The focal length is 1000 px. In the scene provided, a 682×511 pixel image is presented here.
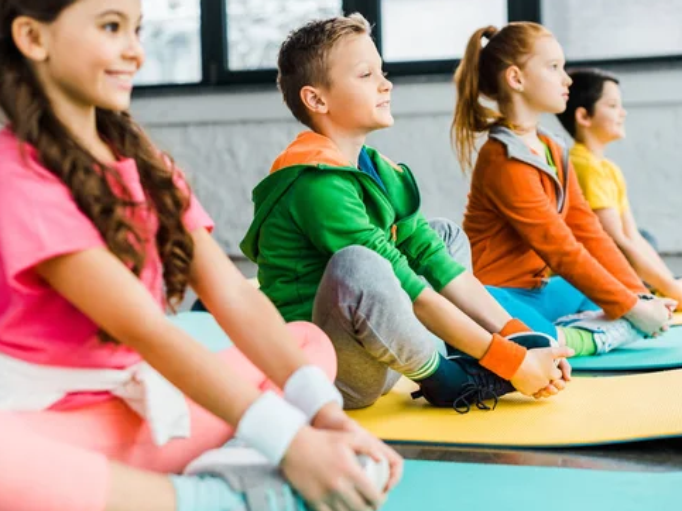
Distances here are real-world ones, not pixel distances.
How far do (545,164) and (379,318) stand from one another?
2.61 ft

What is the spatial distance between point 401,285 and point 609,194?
1.23 meters

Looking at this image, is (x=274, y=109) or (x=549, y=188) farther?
(x=274, y=109)

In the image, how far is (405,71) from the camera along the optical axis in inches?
176

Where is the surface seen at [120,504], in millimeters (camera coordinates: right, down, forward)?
(-196, 222, 893)

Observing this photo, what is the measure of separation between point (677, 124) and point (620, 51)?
40cm

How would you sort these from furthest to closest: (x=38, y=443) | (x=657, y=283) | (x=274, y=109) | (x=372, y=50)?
(x=274, y=109), (x=657, y=283), (x=372, y=50), (x=38, y=443)

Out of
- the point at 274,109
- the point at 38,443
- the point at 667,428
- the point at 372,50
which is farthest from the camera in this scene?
the point at 274,109

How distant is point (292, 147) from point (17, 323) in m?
0.72

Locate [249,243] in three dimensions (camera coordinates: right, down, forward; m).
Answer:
(-0.15, -0.02, 1.62)

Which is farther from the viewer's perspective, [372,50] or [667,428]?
[372,50]

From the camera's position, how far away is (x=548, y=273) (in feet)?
7.54

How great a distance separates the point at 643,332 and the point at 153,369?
1357mm

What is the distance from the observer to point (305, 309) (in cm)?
157

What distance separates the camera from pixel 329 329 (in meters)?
1.46

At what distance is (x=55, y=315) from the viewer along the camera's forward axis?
97 cm

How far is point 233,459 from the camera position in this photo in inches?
40.2

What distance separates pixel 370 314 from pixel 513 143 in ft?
2.51

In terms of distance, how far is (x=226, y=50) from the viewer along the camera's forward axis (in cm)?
474

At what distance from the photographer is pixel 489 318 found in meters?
1.65

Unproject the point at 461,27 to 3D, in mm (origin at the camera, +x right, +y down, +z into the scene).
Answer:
(543, -1031, 4510)

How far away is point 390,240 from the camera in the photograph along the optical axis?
166 cm

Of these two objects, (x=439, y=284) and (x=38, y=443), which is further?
(x=439, y=284)
